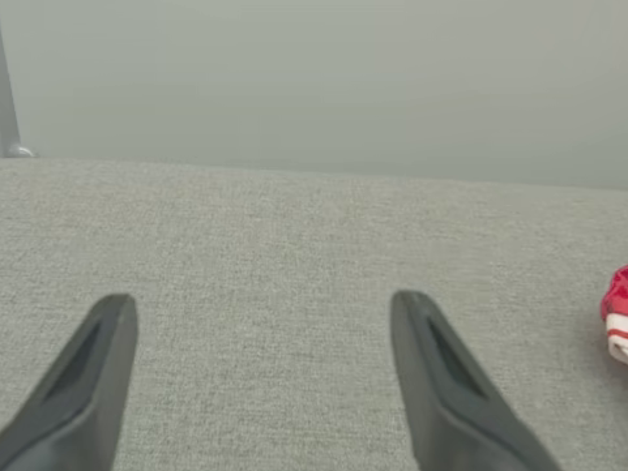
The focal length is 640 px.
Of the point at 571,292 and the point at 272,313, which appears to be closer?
the point at 272,313

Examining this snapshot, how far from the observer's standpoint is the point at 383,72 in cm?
60.4

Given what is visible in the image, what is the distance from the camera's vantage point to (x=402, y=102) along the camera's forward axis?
61.8 cm

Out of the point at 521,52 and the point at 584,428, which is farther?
the point at 521,52

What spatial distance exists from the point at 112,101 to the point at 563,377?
1.660 ft

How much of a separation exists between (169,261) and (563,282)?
19.2 cm

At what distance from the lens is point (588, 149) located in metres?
0.637

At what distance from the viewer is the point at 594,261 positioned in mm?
345

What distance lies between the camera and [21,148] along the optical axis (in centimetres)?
64.9

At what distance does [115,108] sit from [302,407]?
0.479 m

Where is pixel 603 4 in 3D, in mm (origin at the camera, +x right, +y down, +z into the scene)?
(240, -193, 571)

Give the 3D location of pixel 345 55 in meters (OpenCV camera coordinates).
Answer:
(0.027, -0.164, 0.597)

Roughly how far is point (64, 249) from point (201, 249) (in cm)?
6.9

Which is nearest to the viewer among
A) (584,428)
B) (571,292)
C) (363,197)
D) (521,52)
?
(584,428)

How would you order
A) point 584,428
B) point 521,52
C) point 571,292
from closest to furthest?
point 584,428 < point 571,292 < point 521,52

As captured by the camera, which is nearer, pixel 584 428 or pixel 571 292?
pixel 584 428

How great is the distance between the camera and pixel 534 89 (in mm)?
609

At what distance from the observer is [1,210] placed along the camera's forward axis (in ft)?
1.118

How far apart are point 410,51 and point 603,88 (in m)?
0.175

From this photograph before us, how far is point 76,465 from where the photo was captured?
76 millimetres

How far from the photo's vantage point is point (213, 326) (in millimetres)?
268

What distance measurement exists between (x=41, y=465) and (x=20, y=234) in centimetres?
27.6

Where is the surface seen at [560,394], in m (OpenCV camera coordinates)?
(0.095, 0.062, 0.255)
